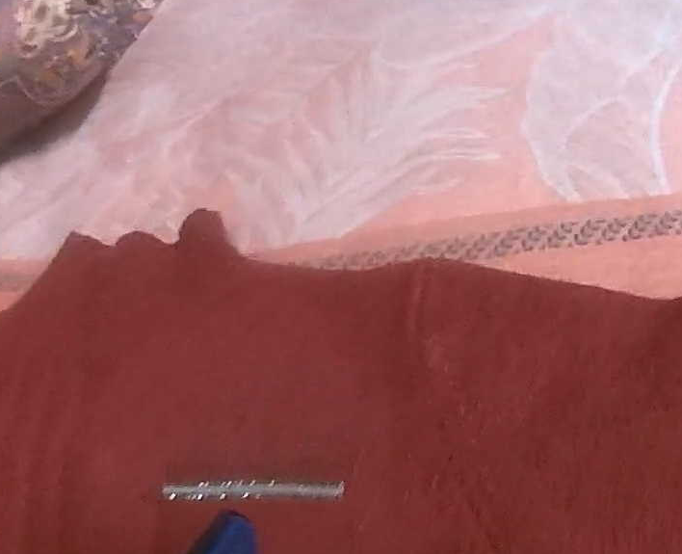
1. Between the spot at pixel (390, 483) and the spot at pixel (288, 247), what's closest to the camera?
spot at pixel (390, 483)
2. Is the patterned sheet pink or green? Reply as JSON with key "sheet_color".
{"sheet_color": "pink"}
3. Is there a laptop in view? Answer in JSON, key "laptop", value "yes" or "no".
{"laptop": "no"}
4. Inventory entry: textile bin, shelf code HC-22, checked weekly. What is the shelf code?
The shelf code is HC-22.
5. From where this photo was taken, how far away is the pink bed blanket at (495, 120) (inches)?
12.7
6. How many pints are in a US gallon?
Eight pints
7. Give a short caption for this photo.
Dark red fabric on patterned bedding
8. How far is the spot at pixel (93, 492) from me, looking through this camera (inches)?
9.5
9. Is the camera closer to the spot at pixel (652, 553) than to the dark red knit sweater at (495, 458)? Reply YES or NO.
YES.
